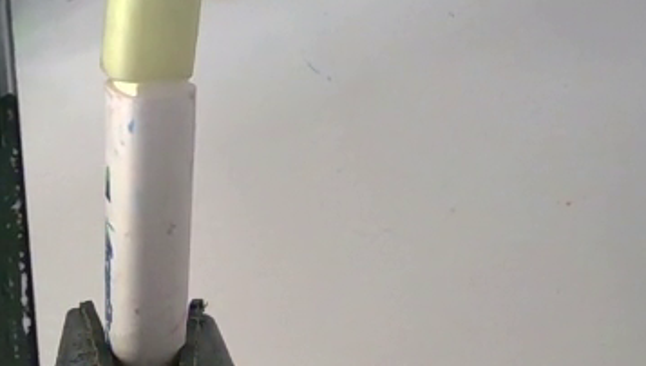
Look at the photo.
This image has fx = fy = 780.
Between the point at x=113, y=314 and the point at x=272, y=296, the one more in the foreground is the point at x=113, y=314.
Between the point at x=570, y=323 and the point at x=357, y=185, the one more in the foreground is the point at x=570, y=323.
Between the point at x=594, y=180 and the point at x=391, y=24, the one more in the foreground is the point at x=594, y=180.
